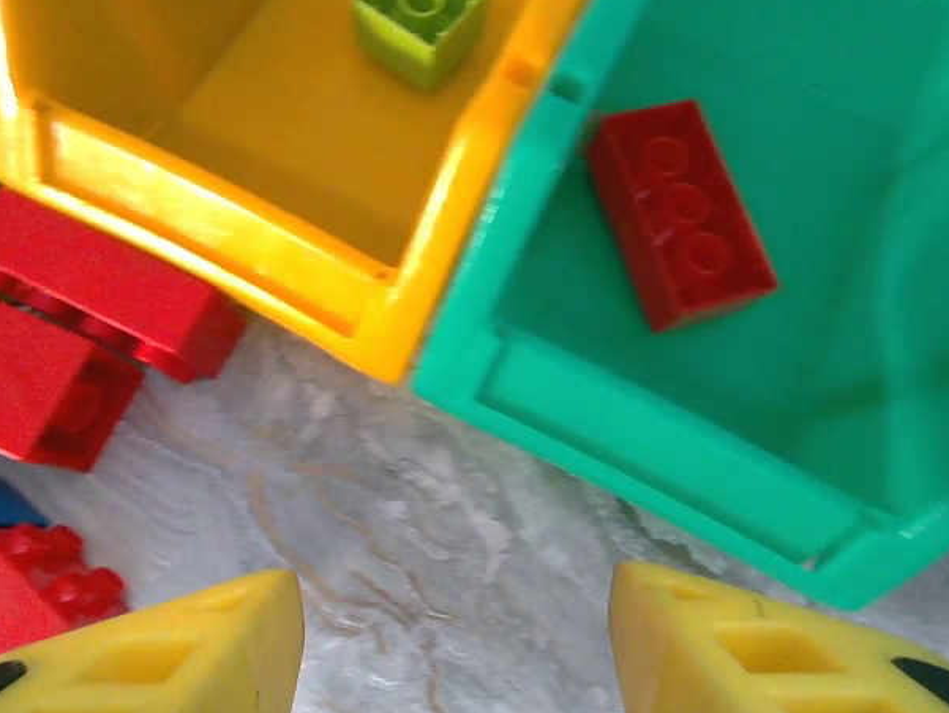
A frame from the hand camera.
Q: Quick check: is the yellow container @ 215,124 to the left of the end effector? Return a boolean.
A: True
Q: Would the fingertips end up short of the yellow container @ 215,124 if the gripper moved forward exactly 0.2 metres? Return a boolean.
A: False
